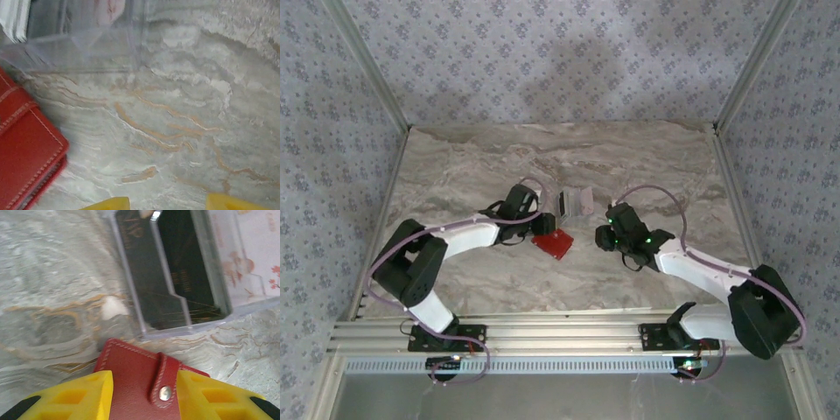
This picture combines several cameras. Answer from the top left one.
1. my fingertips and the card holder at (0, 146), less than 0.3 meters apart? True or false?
True
